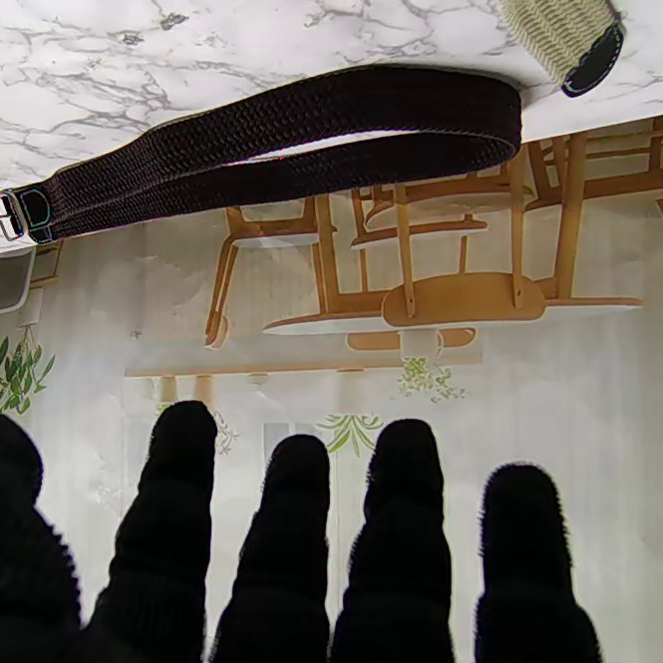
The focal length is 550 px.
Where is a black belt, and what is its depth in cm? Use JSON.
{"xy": [177, 172], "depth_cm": 36.6}
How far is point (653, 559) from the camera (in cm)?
56.4
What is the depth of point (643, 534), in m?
0.569
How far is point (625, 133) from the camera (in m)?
0.581
